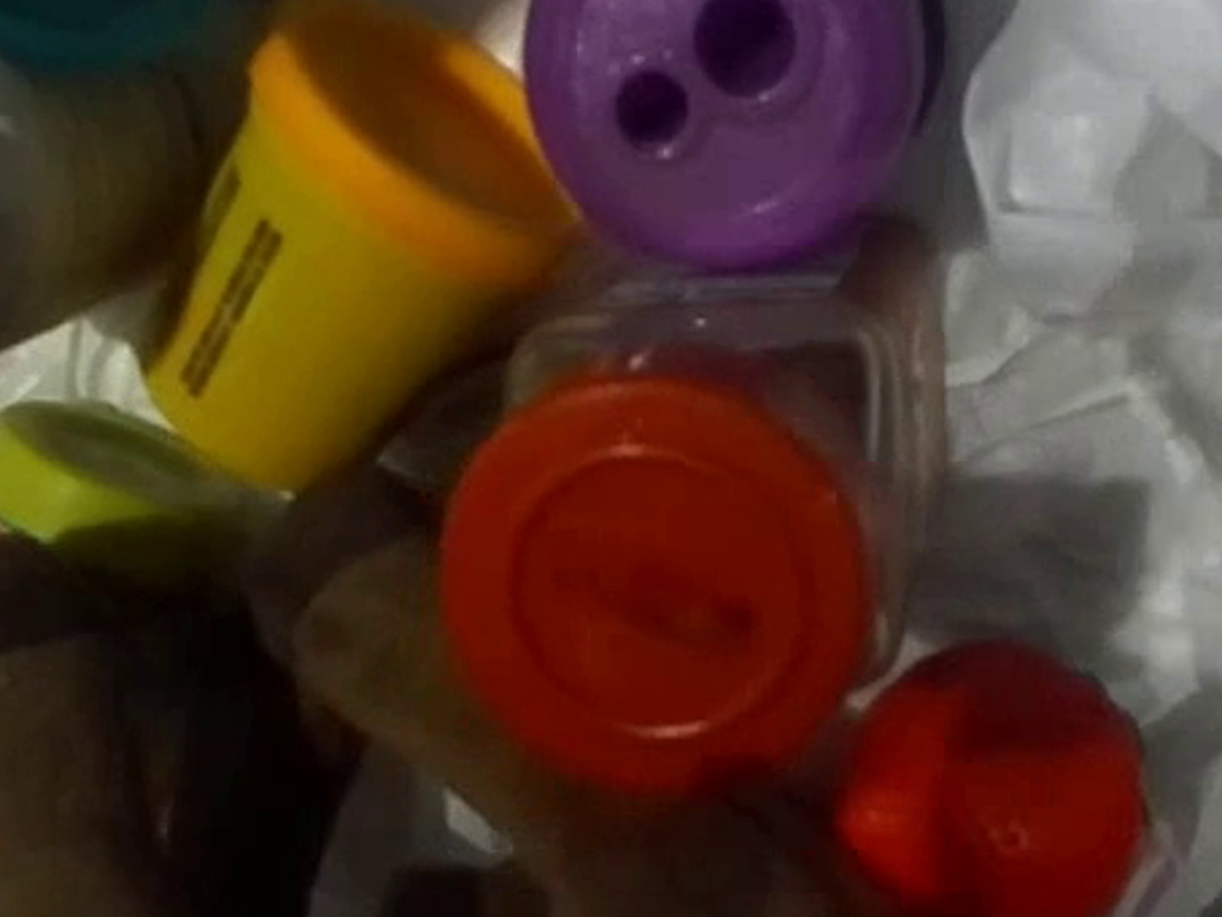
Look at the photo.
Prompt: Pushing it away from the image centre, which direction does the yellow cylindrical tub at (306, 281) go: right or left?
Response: left

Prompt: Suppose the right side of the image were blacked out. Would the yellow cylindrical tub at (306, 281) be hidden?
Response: no

